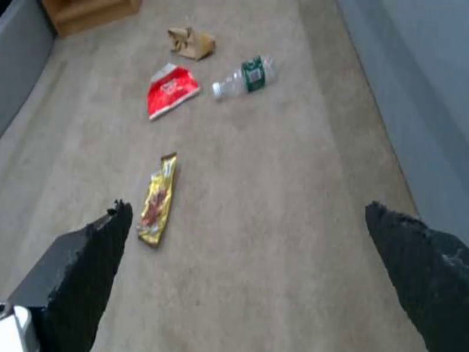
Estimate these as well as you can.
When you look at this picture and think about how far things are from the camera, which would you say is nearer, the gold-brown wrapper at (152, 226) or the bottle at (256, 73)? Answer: That would be the gold-brown wrapper.
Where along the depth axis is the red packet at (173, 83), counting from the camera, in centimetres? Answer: I'd estimate 86.3 cm.
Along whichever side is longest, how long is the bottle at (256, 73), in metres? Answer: Somewhere around 0.175 m.
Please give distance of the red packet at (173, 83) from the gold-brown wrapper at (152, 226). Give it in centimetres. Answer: They're about 38.5 cm apart.
